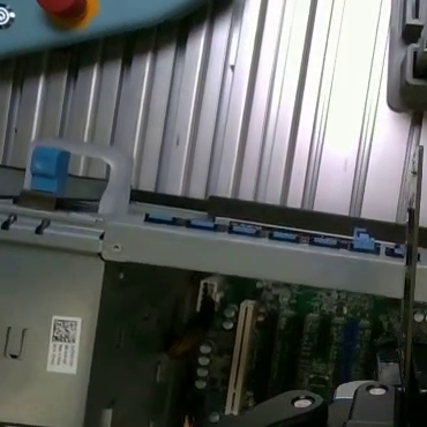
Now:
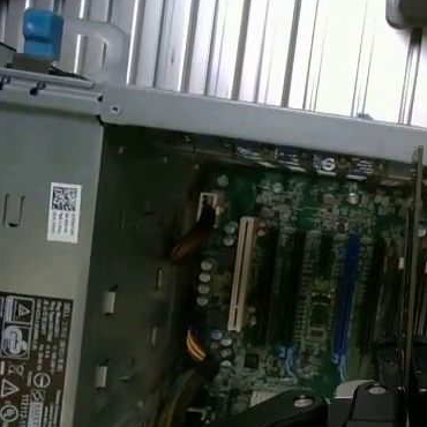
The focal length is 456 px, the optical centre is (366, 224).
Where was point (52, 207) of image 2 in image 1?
[52, 339]
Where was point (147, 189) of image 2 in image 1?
[147, 297]
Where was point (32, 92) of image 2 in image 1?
[37, 232]
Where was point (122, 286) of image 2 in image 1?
[120, 398]
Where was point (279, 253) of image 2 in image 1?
[278, 335]
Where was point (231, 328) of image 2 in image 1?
[228, 412]
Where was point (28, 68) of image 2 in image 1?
[34, 205]
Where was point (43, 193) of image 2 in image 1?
[44, 326]
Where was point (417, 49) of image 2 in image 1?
[417, 130]
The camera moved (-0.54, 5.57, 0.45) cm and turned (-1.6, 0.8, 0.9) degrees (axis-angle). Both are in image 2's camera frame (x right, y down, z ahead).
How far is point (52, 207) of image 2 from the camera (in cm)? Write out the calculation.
Same point in image 1: (52, 339)
Lens distortion: small
Corrected for the turn = (52, 339) rotated by (1.6, -0.8, -0.9) degrees = (46, 332)
Disparity in y = 332 - 207 = 125 px
Pixels from centre = 332 - 224 = 108 px
Depth = (focal length * move down - pixels from centre * move ahead) / disparity = (456 * 5.57 - 108 * 0.45) / 125 = (2539.92 - 48.6) / 125 = 2491.32 / 125 = 19.9 cm
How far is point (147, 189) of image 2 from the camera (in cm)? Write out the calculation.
Same point in image 1: (147, 297)
Lens distortion: small
Corrected for the turn = (147, 297) rotated by (1.6, -0.8, -0.9) degrees = (141, 288)
Disparity in y = 288 - 189 = 99 px
Pixels from centre = 288 - 224 = 64 px
Depth = (focal length * move down - pixels from centre * move ahead) / disparity = (456 * 5.57 - 64 * 0.45) / 99 = (2539.92 - 28.8) / 99 = 2511.12 / 99 = 25.4 cm
